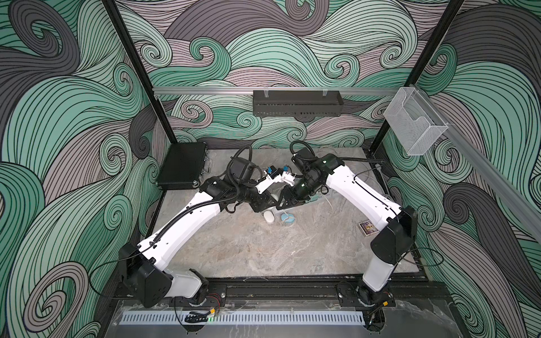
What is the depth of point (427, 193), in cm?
86.6
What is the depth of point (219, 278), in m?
0.803
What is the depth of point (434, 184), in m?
0.831
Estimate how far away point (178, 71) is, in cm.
92.8
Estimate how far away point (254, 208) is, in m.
0.653
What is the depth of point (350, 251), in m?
0.859
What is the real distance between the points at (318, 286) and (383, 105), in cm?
90.8
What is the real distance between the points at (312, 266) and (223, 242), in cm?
38.1
